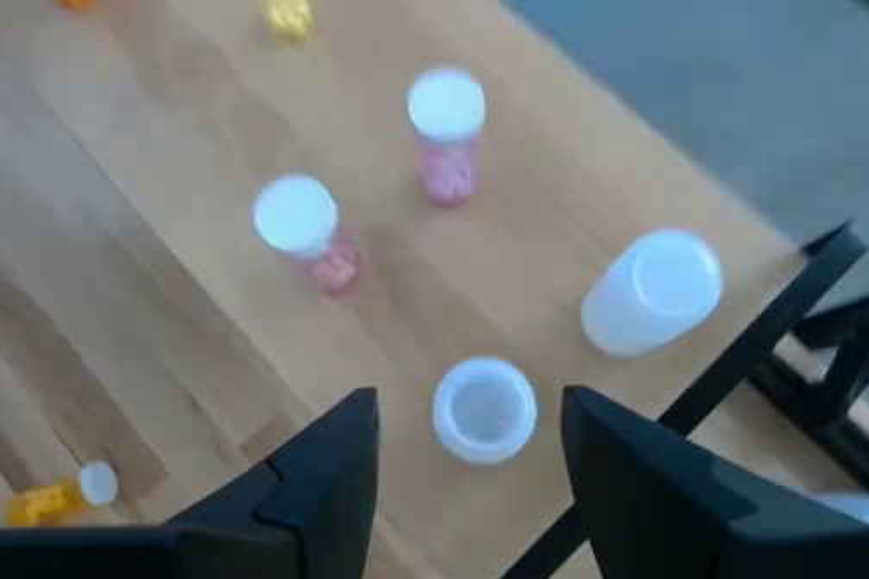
Packing a shelf left to right in the order shown in the photo, does the pink bottle at pixel (294, 208) go in before or after the yellow bottle at pixel (51, 503)?
A. after
B. before
Answer: A.
If this scene were split into depth-ordered layers for compositing, would the layer for the yellow bottle at pixel (51, 503) sit below the layer for the pink bottle at pixel (294, 208)?
A. no
B. yes
Answer: B.
If I put my fingers on the left side of the yellow bottle at pixel (51, 503), from the camera's view, are they between the yellow bottle at pixel (51, 503) and the white cap at pixel (446, 94)?
A. yes
B. no
Answer: B.
If the white cap at pixel (446, 94) were exchanged with the pink bottle at pixel (294, 208), would the white cap at pixel (446, 94) have to travel rightward in the camera's view?
A. yes
B. no
Answer: B.
If the image were displayed upside down on a monitor, which of the white cap at pixel (446, 94) or the pink bottle at pixel (294, 208) would a viewer see further down the screen?
A. the pink bottle
B. the white cap
Answer: B.
